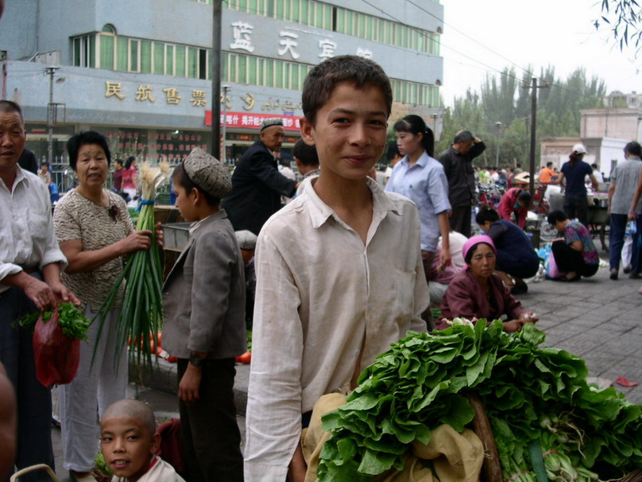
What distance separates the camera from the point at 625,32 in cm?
529

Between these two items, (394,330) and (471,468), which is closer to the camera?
(471,468)

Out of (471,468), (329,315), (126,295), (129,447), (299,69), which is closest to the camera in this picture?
(471,468)

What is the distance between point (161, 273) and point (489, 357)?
9.89ft

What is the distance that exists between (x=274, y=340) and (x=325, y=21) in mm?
52916

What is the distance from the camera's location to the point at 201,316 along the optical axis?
346 centimetres

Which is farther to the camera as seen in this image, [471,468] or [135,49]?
[135,49]

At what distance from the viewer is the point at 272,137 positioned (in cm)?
670

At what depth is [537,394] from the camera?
173 centimetres

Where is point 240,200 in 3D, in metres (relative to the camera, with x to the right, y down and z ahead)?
(-0.78, -0.39, 6.76)

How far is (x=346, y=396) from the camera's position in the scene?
1.87 meters

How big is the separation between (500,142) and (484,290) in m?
77.3

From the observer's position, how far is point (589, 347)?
644 centimetres

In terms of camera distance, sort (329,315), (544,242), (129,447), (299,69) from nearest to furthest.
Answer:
(329,315)
(129,447)
(544,242)
(299,69)

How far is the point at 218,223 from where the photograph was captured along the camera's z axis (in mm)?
3677

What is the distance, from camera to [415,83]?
59.5 metres

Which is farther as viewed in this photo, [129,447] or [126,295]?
[126,295]

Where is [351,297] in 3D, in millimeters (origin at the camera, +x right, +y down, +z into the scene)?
(87, 162, 1987)

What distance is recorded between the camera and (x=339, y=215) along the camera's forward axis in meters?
2.07

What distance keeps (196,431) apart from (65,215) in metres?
1.61

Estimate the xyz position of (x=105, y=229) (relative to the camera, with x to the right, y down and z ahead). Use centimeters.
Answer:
(-134, -7, 434)

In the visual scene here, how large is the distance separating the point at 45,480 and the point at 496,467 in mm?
2973

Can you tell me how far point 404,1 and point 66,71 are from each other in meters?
30.8
